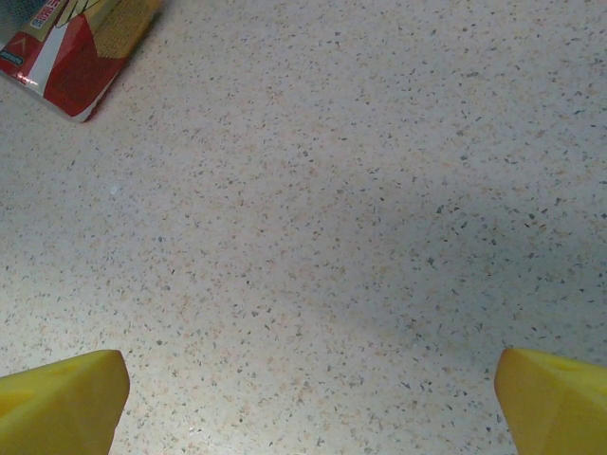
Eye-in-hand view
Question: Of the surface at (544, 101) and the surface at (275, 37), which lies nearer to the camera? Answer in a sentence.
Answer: Between the surface at (544, 101) and the surface at (275, 37), the lens is nearest to the surface at (544, 101).

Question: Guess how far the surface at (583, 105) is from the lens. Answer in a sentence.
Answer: From where the picture was taken, the surface at (583, 105) is about 8.3 inches away.

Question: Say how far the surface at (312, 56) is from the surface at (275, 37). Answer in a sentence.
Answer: The distance separating the surface at (312, 56) and the surface at (275, 37) is roughly 1.7 inches.

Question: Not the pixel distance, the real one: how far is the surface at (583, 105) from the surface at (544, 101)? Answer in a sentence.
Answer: The vector from the surface at (583, 105) to the surface at (544, 101) has a length of 0.8 inches.

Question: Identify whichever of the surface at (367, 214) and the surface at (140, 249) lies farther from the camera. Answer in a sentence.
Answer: Of the surface at (367, 214) and the surface at (140, 249), the one with the larger depth is the surface at (140, 249).

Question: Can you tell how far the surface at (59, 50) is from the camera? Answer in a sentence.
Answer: From the lens, the surface at (59, 50) is about 11.7 inches away.

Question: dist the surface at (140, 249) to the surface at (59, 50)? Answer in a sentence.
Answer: The segment joining the surface at (140, 249) and the surface at (59, 50) has a length of 7.0 inches.

